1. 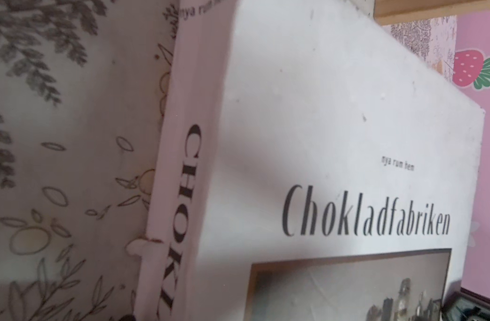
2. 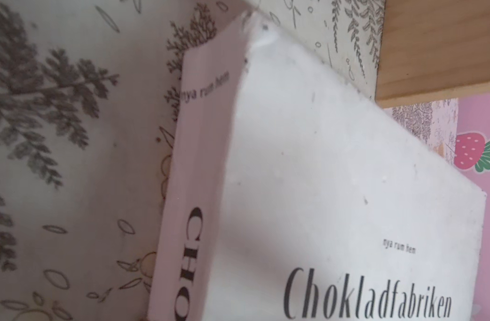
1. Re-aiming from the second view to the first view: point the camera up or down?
down
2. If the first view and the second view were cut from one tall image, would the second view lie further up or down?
up
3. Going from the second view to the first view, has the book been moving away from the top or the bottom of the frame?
the bottom
